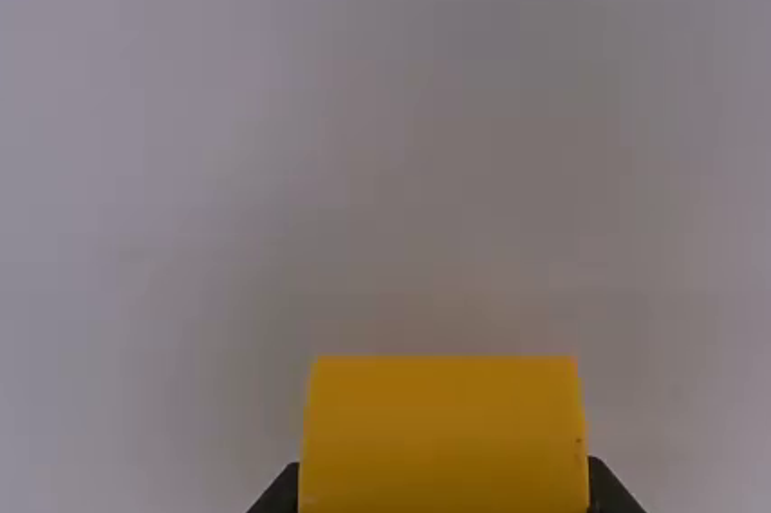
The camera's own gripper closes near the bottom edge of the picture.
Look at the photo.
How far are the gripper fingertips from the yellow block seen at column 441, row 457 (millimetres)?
About 20 millimetres.
